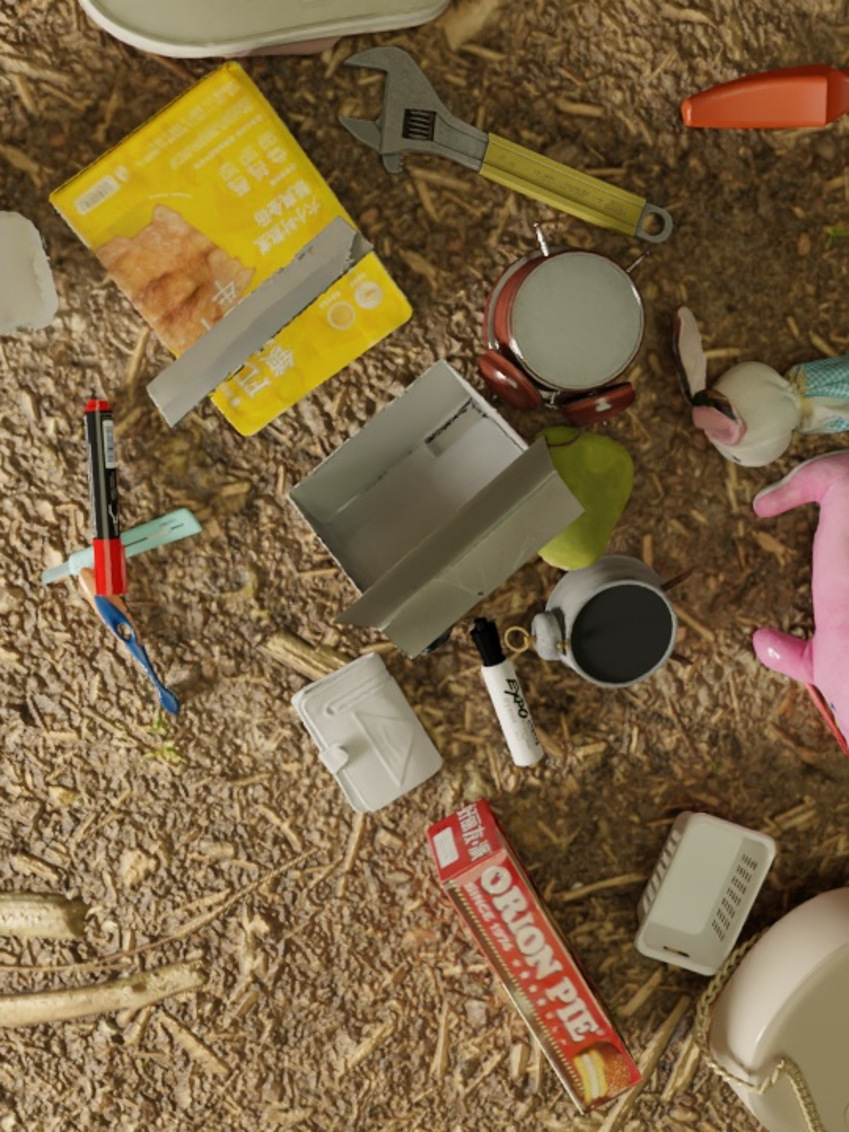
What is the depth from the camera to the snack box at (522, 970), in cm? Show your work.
Edges: (448, 816), (610, 1100)
Actual span parallel to the image plane ~ 26.3 cm
Span in pixels = sqrt((610 - 448)**2 + (1100 - 816)**2) = 327 px
Focal length ~ 1440 px
Depth = focal length * actual span / span in pixels = 1440 * 26.3 / 327 = 115.8 cm
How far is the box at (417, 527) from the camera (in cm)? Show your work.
Edges: (338, 622), (541, 440)
Actual span parallel to the image plane ~ 17.9 cm
Span in pixels = sqrt((541 - 338)**2 + (622 - 440)**2) = 273 px
Depth = focal length * actual span / span in pixels = 1440 * 17.9 / 273 = 94.4 cm
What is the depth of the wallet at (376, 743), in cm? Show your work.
Edges: (328, 673), (403, 795)
Actual span parallel to the image plane ~ 11.4 cm
Span in pixels = sqrt((403 - 328)**2 + (795 - 673)**2) = 143 px
Depth = focal length * actual span / span in pixels = 1440 * 11.4 / 143 = 114.8 cm
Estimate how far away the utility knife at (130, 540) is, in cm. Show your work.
Edges: (40, 576), (197, 519)
Actual span parallel to the image plane ~ 12.8 cm
Span in pixels = sqrt((197 - 40)**2 + (576 - 519)**2) = 167 px
Depth = focal length * actual span / span in pixels = 1440 * 12.8 / 167 = 110.4 cm
